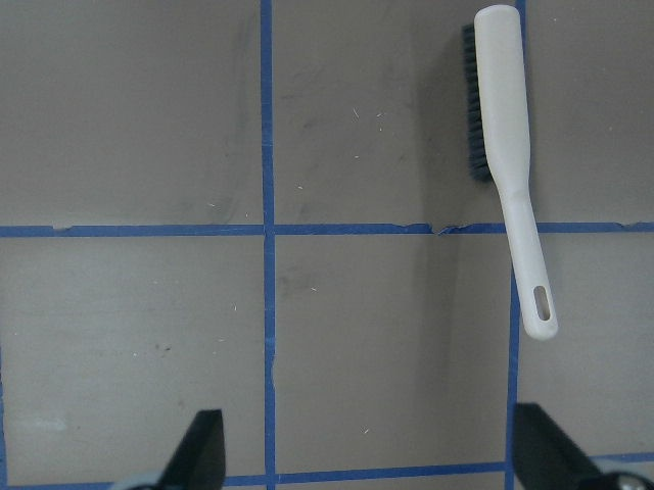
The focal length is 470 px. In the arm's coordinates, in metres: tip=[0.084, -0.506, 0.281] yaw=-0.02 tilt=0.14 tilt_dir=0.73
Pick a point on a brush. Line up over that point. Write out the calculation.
Brush: pixel (506, 133)
Where the gripper would land: (314, 305)
Offset right in the picture ≈ 0.158 m
Offset up in the picture ≈ 0.146 m
Picture right, in the arm's axes = (cos(yaw), sin(yaw)) = (cos(-0.02), sin(-0.02)) = (1.000, -0.020)
Picture up, in the arm's axes = (-sin(yaw), cos(yaw)) = (0.020, 1.000)
Move = offset right × picture right + offset up × picture up = 0.158 × (1.000, -0.020) + 0.146 × (0.020, 1.000) = (0.161, 0.143) m
Target = tip + move = (0.084, -0.506) + (0.161, 0.143) = (0.245, -0.363) m
Distance to move = √(0.161² + 0.143²) = 0.215 m
Lined up before the move (within 0.02 m)? 0.215 ≥ 0.02, so no
